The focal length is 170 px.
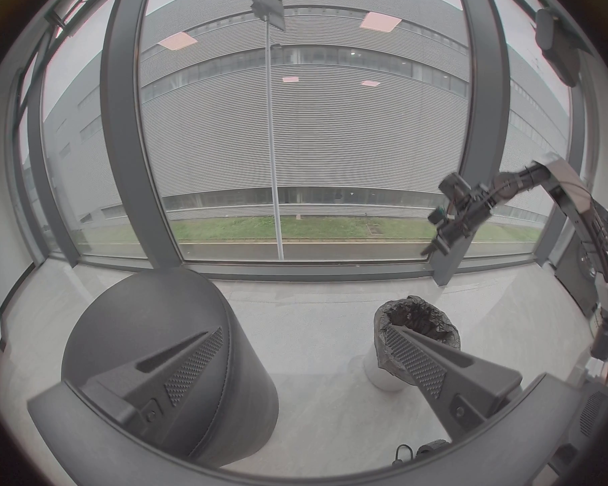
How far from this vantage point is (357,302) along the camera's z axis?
2.407 ft

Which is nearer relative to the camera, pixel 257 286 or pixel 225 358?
pixel 225 358

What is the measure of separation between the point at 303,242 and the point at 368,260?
0.36 metres

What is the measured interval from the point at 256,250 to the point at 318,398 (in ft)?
2.20

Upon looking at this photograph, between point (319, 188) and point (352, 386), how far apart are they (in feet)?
2.36

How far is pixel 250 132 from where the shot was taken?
0.56m

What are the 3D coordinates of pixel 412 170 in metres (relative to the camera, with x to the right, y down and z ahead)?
(0.454, -0.303, 0.624)

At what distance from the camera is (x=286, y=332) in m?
0.62

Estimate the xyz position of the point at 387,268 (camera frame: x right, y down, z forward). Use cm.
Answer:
(43.0, 13.0, 84.3)

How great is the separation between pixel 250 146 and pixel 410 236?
835 mm

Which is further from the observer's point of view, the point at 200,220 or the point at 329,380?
the point at 200,220

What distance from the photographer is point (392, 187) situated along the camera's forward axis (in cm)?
66.9

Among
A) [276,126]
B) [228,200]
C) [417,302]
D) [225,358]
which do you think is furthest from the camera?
[228,200]

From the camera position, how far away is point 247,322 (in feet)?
2.13

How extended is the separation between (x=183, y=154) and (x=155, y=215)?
32.0cm

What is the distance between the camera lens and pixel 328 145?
58.8 cm

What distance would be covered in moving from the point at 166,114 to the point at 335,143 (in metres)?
0.70

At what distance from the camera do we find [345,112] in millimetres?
519

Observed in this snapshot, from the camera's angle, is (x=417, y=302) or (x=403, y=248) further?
(x=403, y=248)

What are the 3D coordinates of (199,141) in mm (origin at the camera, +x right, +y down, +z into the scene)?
(-414, -401, 567)

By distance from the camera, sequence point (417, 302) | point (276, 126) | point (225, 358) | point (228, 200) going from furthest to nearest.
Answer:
1. point (228, 200)
2. point (276, 126)
3. point (417, 302)
4. point (225, 358)

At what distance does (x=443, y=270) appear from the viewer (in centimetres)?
74.3

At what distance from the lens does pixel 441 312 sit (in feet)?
1.32
